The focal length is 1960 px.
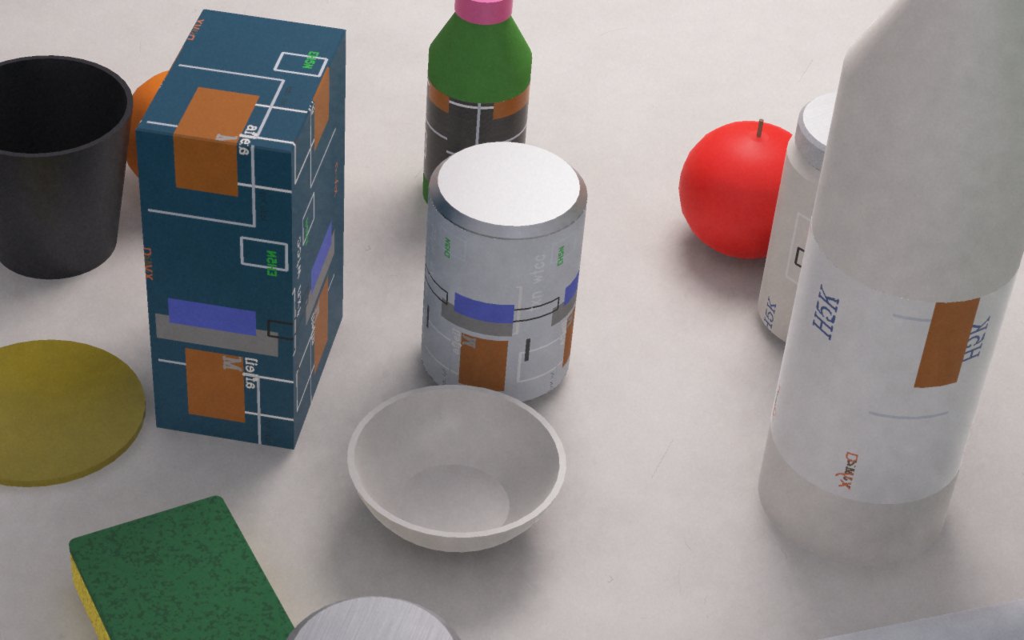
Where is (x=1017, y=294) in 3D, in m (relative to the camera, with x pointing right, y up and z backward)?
(0.270, 0.014, -1.049)

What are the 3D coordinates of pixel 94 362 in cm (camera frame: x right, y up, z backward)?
(-20.3, -2.1, -95.4)

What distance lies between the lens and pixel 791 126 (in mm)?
1158

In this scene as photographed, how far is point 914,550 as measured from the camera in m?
0.89

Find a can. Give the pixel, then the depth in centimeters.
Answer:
[502, 269], 89.5 centimeters

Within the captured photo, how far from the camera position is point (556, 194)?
90.4 cm

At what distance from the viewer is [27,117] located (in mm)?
1020

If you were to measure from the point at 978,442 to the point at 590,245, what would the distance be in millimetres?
234

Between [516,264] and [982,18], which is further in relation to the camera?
[516,264]

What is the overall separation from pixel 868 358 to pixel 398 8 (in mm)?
517

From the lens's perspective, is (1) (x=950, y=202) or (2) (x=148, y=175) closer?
(1) (x=950, y=202)

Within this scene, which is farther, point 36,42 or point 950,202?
point 36,42

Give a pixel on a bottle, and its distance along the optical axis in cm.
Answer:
(475,82), 100.8 cm

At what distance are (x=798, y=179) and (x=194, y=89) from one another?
0.962ft

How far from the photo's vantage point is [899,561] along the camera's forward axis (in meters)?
0.89

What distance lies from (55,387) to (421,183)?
9.89 inches

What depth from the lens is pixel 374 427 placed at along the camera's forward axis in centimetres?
89.6

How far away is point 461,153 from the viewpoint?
925mm

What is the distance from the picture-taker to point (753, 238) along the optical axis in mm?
1021
